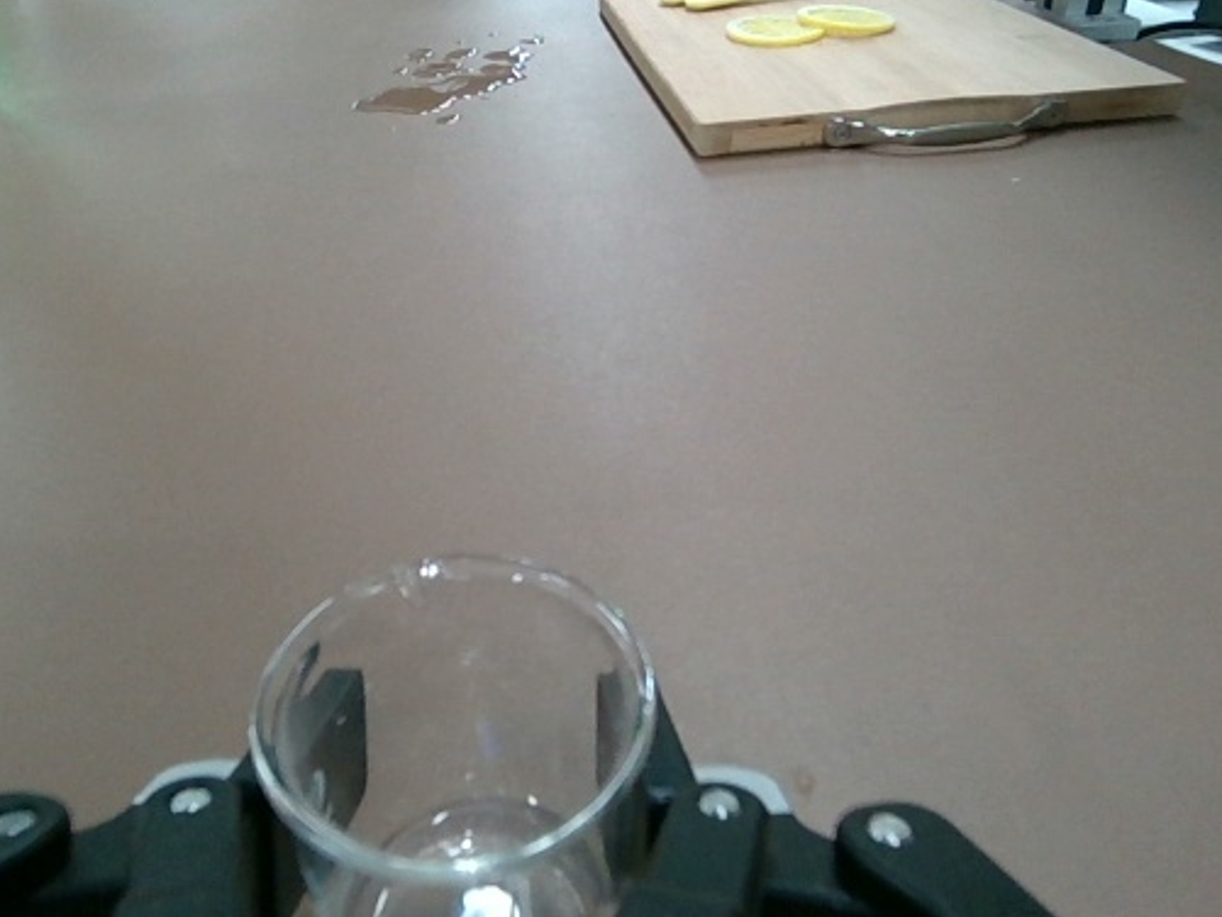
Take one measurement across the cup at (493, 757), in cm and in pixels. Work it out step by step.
Actual size ≈ 5.1 cm
Endpoints: (254, 757), (645, 757)
Size in the image = 645 - 254 = 391 px
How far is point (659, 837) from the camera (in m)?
0.115
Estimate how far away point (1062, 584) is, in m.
0.210
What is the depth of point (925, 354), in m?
0.292
